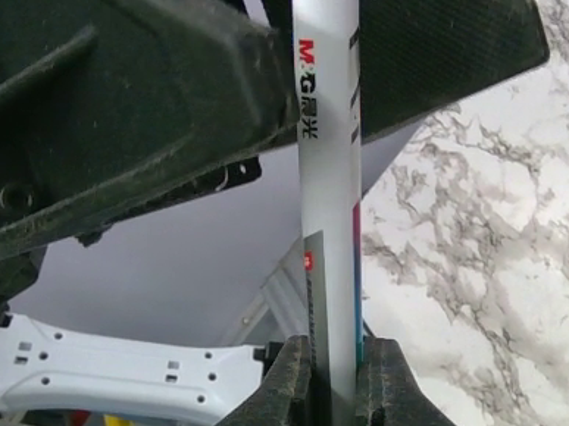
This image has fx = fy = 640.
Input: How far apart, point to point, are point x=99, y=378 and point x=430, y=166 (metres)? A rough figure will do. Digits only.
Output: 0.39
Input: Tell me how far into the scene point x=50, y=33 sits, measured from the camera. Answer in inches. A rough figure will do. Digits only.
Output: 4
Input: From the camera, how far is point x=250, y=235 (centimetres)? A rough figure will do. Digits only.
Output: 78
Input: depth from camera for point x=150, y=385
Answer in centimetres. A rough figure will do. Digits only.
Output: 47
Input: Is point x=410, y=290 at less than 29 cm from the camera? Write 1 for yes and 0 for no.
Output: 0
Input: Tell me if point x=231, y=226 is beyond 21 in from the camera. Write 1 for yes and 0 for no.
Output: 1
